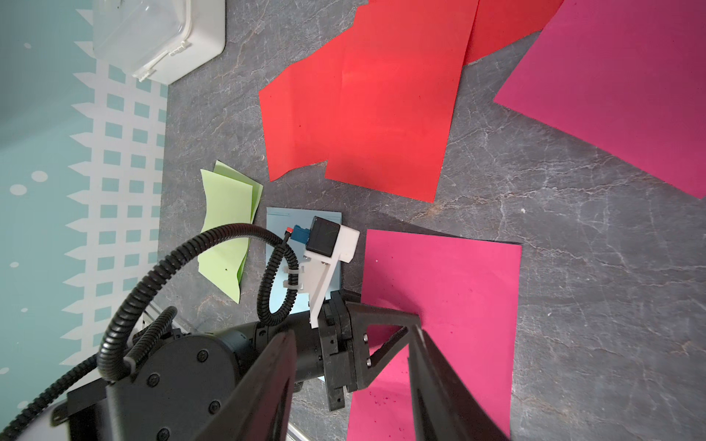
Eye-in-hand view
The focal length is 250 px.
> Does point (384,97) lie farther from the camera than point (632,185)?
Yes
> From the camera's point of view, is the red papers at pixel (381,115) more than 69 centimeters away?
No
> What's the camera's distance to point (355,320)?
22.0 centimeters
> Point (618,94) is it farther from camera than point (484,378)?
No
